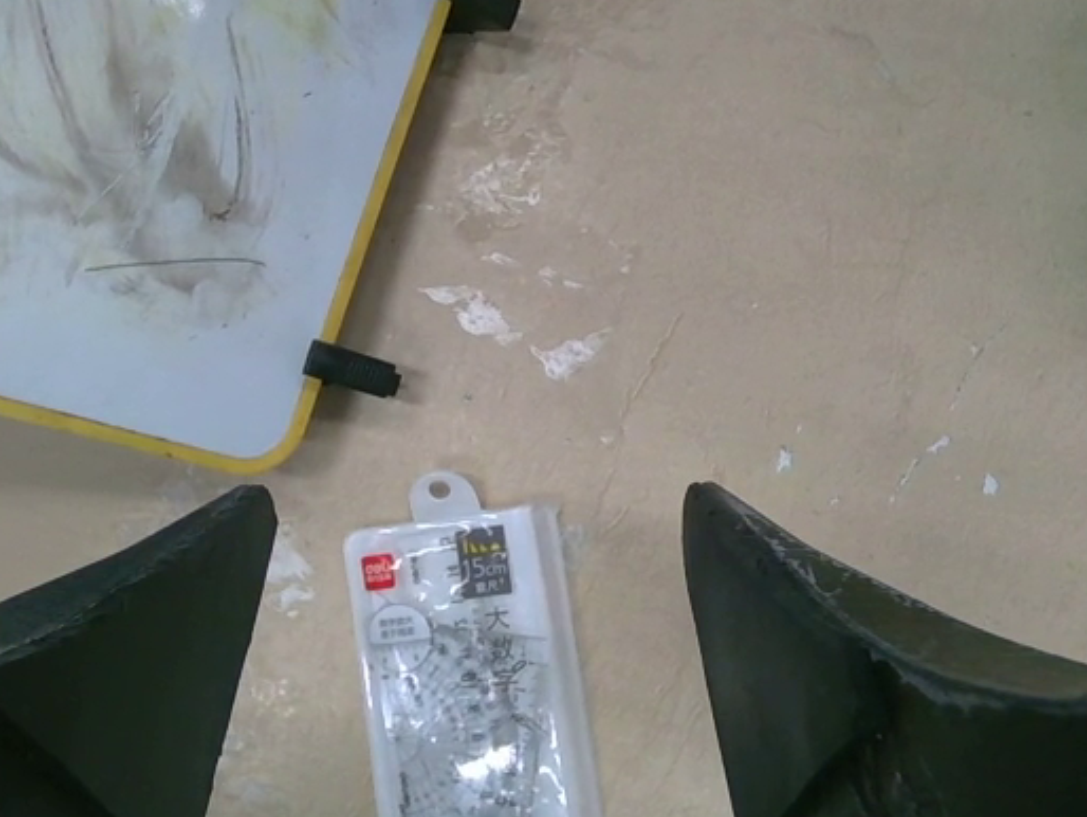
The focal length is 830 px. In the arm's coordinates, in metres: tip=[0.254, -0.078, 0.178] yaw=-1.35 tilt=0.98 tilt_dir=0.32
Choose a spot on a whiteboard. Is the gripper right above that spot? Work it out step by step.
Whiteboard: pixel (132, 70)
Where the gripper would land: (554, 494)
Offset right in the image: about -0.128 m
Offset up in the image: about 0.135 m
Image right, in the arm's axes = (cos(yaw), sin(yaw)) = (cos(-1.35), sin(-1.35)) = (0.219, -0.976)
Image up, in the arm's axes = (-sin(yaw), cos(yaw)) = (0.976, 0.219)
Move = offset right * image right + offset up * image up = -0.128 * (0.219, -0.976) + 0.135 * (0.976, 0.219) = (0.104, 0.154) m
Goal = tip + move = (0.254, -0.078) + (0.104, 0.154) = (0.358, 0.076) m
Distance to move = sqrt(0.104^2 + 0.154^2) = 0.186 m
Lined up (within 0.02 m)? 0.186 >= 0.02, so no
